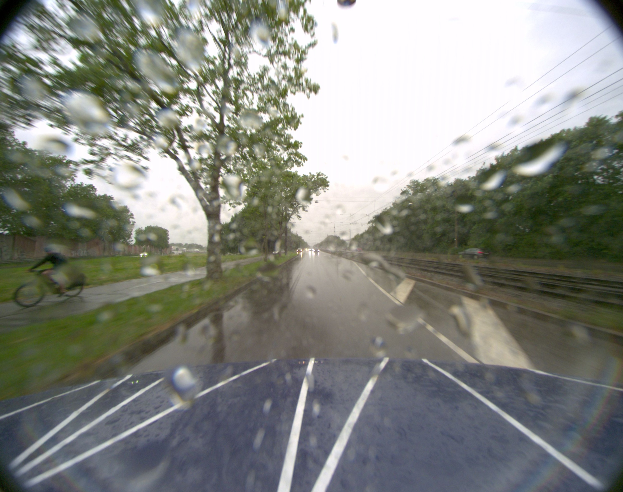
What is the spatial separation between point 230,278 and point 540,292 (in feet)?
41.1

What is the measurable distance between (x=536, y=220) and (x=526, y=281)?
24979mm

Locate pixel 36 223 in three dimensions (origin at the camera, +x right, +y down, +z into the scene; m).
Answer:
(-45.91, -3.81, 36.94)

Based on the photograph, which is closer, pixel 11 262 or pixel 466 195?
pixel 11 262

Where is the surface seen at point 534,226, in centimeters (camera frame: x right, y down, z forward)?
(2753, -234, 2689)

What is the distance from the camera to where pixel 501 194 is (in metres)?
30.4

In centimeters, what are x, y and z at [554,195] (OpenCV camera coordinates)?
(2525, -527, 2275)

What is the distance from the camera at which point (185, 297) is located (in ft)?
24.1

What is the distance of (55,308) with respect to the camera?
6.86 m

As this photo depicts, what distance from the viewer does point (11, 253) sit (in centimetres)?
3079

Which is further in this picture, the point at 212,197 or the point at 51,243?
the point at 51,243

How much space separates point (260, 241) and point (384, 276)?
213 feet

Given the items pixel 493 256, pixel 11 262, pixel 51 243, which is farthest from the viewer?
pixel 51 243

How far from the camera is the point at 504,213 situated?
105 ft

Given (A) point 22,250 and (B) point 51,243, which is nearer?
(A) point 22,250

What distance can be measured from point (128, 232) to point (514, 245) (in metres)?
97.6

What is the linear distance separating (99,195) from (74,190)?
15.8 feet

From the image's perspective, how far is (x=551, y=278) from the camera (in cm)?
1026

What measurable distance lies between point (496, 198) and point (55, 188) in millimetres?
69343

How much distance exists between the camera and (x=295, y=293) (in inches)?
318

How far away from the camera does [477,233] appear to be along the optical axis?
34973 millimetres

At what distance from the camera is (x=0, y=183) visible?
102 feet

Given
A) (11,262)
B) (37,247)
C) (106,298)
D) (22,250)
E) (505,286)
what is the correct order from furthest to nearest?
(37,247), (22,250), (11,262), (505,286), (106,298)
